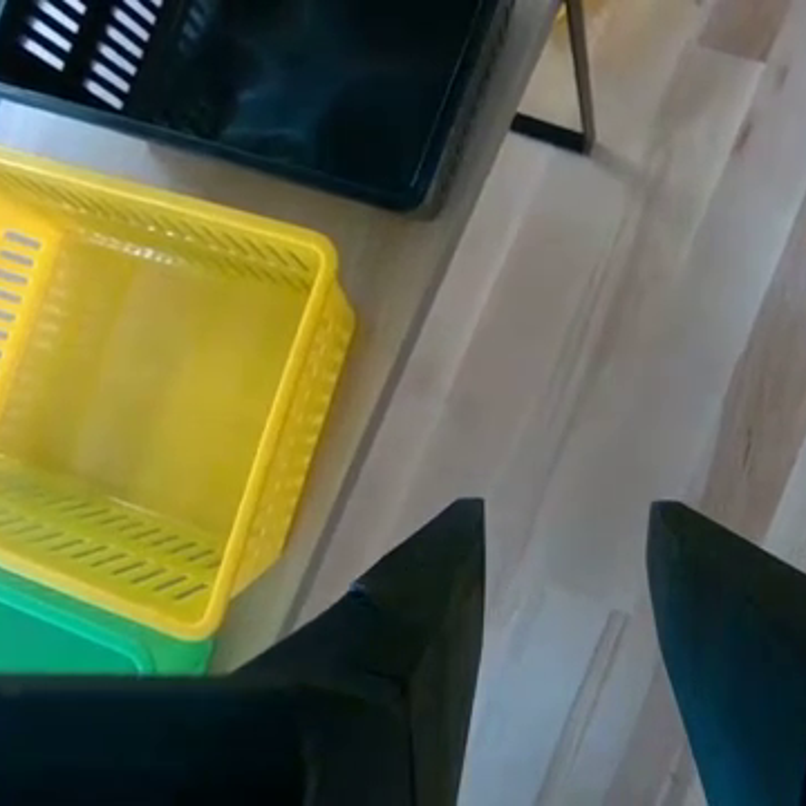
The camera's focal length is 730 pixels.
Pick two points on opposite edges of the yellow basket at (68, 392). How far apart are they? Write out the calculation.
Real size ≈ 12.2 cm
Edge pixels: (4, 567), (146, 189)
Size in pixels = sqrt((146 - 4)^2 + (567 - 189)^2) = 404 px
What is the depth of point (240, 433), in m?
0.258
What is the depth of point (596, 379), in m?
0.389
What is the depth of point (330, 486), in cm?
24.8
